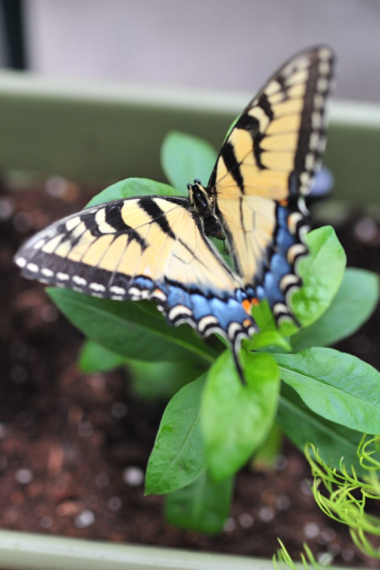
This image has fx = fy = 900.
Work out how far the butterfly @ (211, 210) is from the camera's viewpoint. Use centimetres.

That's 25.0 cm.

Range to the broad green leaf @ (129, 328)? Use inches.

Around 10.4 in.

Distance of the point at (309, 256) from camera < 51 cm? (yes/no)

yes

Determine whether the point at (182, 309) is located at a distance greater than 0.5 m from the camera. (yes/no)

no

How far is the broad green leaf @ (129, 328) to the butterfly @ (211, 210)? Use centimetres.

They're about 4.3 cm apart.

